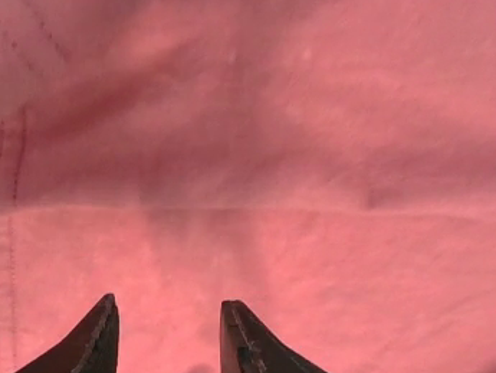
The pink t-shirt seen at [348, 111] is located 7cm from the end effector's fingertips.
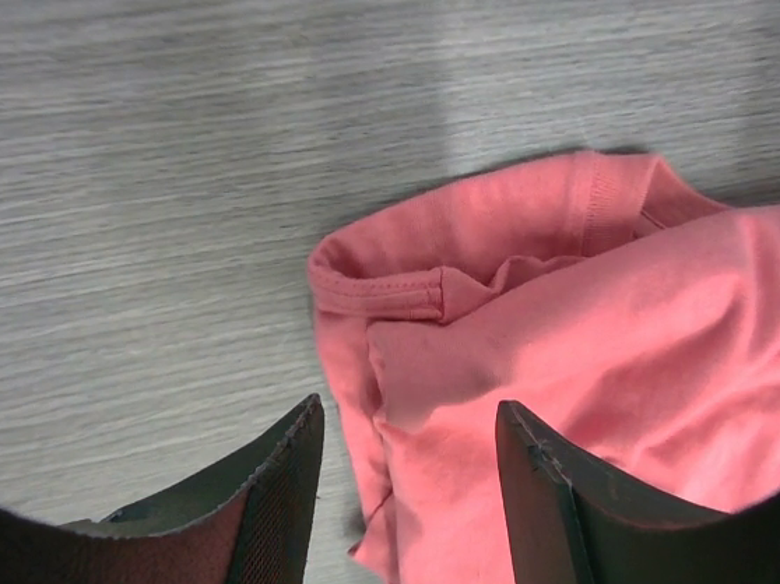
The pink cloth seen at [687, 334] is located 9cm from the end effector's fingertips.
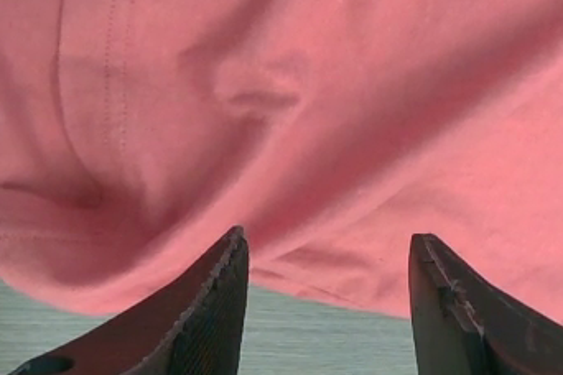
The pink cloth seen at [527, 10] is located 17cm from the end effector's fingertips.
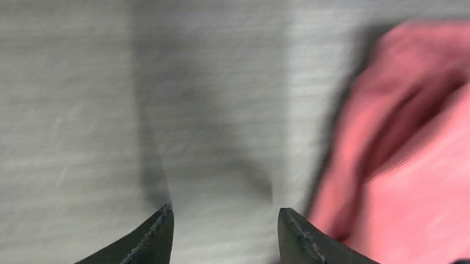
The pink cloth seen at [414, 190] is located 9cm from the end effector's fingertips.
